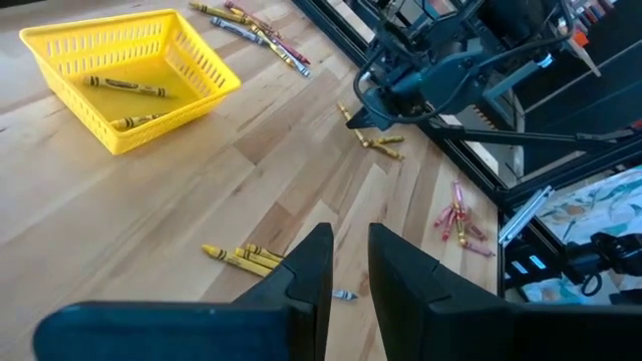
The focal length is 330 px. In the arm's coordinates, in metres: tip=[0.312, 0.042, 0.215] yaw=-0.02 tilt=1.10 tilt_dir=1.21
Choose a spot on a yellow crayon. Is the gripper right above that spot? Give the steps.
Yellow crayon: at (92, 80)
Spot straight below the gripper: (180, 348)
Offset right in the picture: about -0.146 m
Offset up in the picture: about 0.218 m
Picture right, in the arm's axes = (cos(yaw), sin(yaw)) = (cos(-0.02), sin(-0.02)) = (1.000, -0.020)
Picture up, in the arm's axes = (-sin(yaw), cos(yaw)) = (0.020, 1.000)
Move = offset right * picture right + offset up * picture up = -0.146 * (1.000, -0.020) + 0.218 * (0.020, 1.000) = (-0.142, 0.221) m
Goal = tip + move = (0.312, 0.042) + (-0.142, 0.221) = (0.170, 0.263) m
Length of the move = sqrt((-0.142)^2 + 0.221^2) = 0.263 m
Lined up (within 0.02 m)? 0.263 >= 0.02, so no
